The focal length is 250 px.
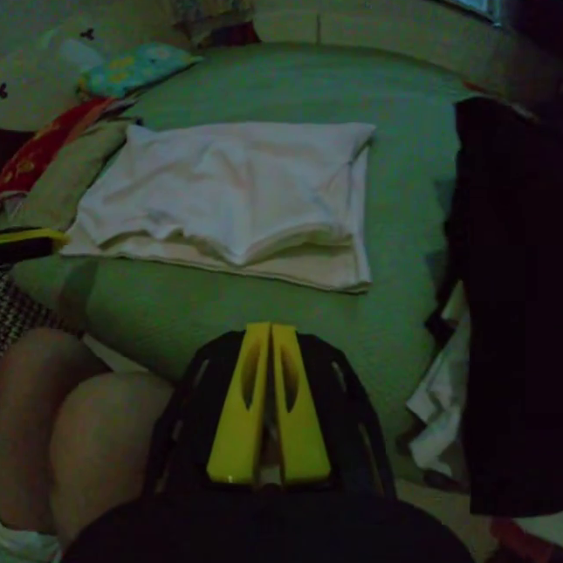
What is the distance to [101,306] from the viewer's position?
408 mm

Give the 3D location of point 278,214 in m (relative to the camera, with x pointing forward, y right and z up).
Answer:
(0.393, -0.004, 0.107)

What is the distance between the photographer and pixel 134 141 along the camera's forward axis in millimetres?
642

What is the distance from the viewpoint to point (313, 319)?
31.9 centimetres

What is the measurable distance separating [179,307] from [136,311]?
9.2 centimetres

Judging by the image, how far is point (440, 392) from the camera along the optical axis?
22.8cm

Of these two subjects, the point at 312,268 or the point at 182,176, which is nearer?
the point at 312,268

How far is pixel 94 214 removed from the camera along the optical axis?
0.501 metres

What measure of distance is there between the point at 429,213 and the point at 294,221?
0.232 meters

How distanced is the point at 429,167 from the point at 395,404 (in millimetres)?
464

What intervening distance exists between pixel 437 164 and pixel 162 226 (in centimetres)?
56.2

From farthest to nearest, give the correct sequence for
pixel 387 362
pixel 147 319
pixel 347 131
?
pixel 347 131
pixel 147 319
pixel 387 362

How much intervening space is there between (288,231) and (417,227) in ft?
0.677

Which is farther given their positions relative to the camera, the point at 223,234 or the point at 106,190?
the point at 106,190

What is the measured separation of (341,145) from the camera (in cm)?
47.2

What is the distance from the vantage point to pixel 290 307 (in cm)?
33.4

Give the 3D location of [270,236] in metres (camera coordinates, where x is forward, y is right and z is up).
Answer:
(0.358, -0.016, 0.065)

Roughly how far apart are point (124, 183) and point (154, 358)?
454mm

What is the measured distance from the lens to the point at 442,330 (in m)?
0.273

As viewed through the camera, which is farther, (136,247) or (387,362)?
(136,247)

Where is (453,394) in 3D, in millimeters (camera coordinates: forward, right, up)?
(215, 193, -114)

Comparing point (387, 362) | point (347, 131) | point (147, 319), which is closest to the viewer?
point (387, 362)

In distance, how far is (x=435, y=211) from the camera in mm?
378
